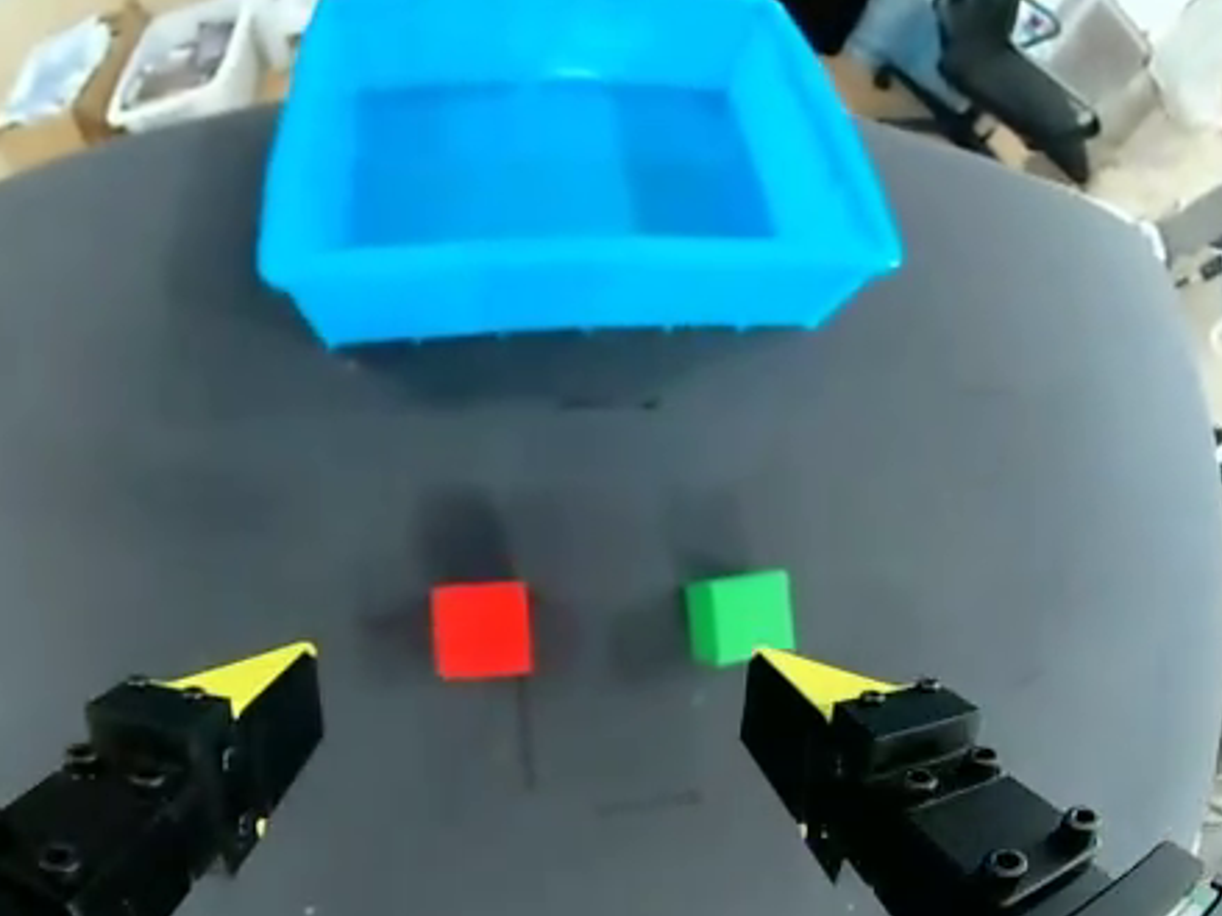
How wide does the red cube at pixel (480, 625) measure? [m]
My estimate is 0.032 m.
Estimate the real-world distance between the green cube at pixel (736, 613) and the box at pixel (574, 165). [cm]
~21.2 cm
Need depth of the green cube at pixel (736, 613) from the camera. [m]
Close to 0.190 m.
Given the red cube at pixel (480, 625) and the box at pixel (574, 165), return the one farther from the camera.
It's the box.
